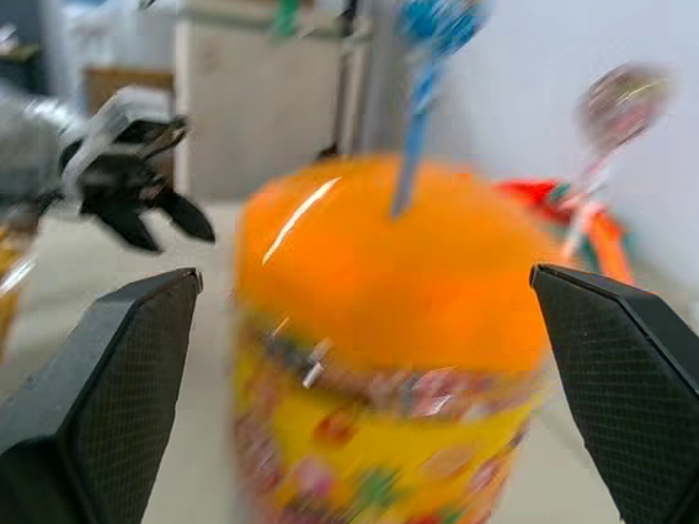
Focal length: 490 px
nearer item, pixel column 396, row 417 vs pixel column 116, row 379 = pixel column 116, row 379
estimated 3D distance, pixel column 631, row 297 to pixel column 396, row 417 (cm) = 9.9
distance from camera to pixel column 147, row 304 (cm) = 7.6
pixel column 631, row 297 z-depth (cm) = 7.4
